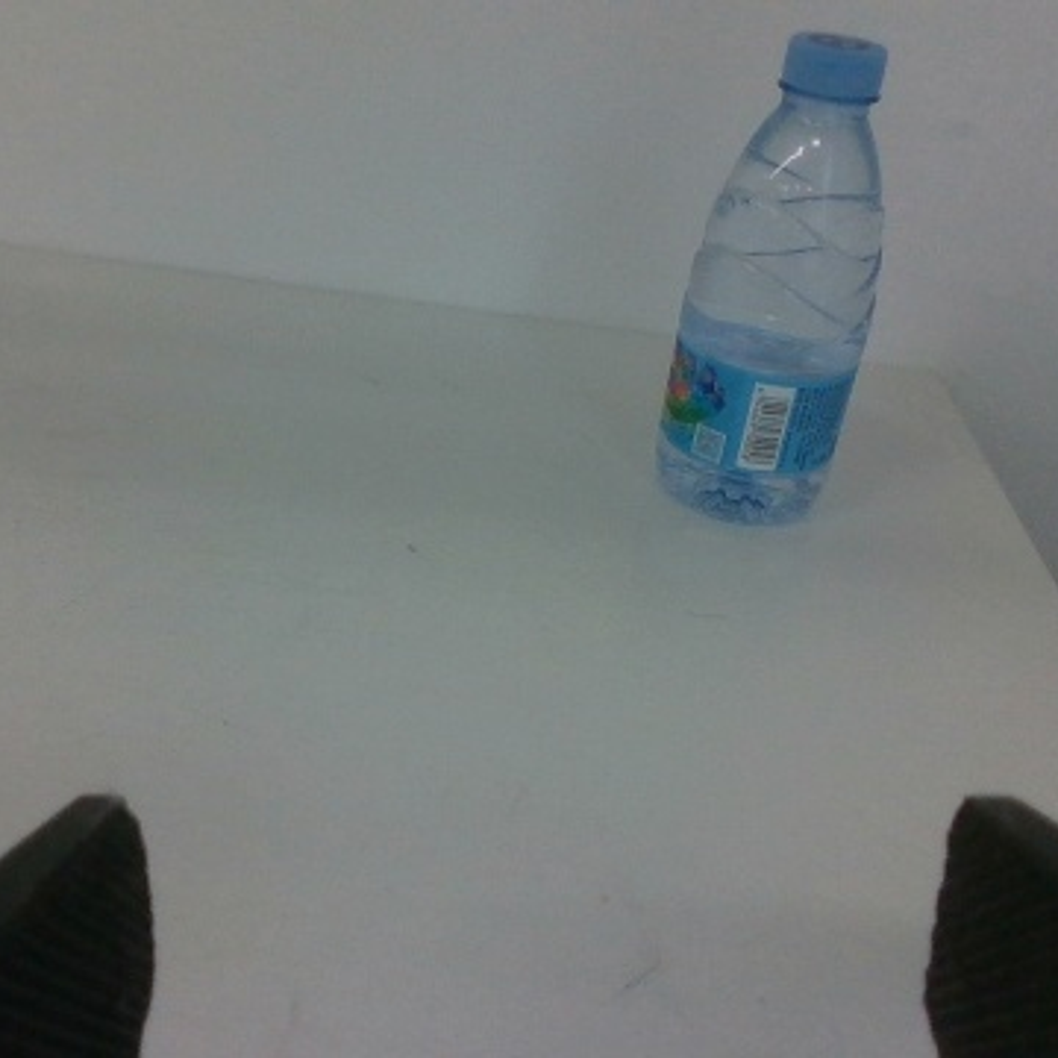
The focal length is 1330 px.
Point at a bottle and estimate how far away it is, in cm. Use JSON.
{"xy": [786, 268], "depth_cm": 44.4}
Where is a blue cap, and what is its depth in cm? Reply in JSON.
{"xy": [830, 63], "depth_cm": 42.2}
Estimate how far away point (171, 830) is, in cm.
32.7
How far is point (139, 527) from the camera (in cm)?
43.8
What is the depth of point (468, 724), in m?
0.374
